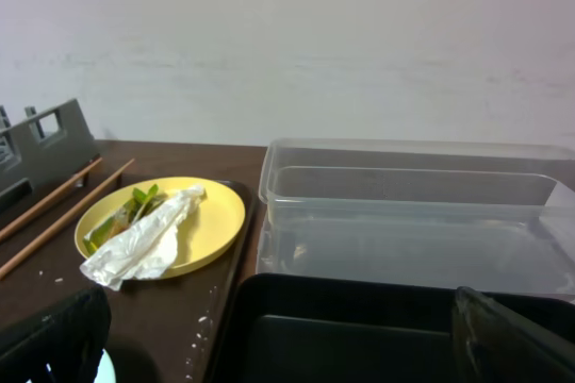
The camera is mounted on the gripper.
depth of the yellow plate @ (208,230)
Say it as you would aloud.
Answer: three hundred ninety-three millimetres
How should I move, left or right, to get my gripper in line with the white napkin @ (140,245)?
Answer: left
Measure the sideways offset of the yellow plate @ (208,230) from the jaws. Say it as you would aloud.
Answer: seventy-eight millimetres to the left
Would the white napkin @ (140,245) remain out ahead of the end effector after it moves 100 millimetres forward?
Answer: yes
